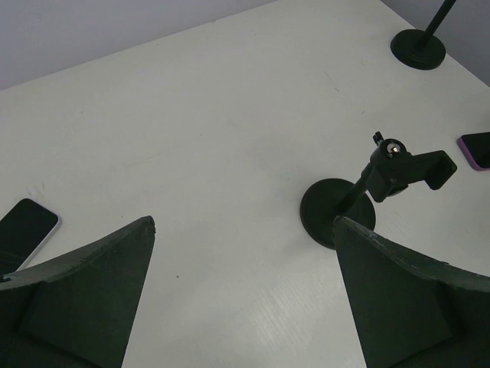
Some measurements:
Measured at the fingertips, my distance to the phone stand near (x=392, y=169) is 0.180 meters.
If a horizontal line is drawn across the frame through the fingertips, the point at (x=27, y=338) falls below it.
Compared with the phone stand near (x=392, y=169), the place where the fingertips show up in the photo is lower.
